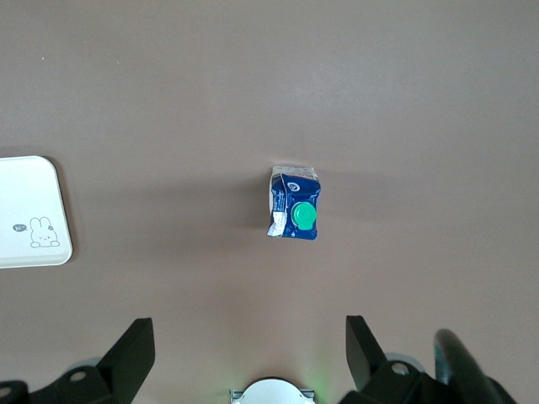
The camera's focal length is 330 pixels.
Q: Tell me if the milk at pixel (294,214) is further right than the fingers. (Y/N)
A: Y.
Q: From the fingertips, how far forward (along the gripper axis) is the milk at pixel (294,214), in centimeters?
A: 25.7 centimeters.
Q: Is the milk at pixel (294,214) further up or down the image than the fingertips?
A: Up.
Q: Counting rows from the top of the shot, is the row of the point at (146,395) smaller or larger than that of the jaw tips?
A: Larger.
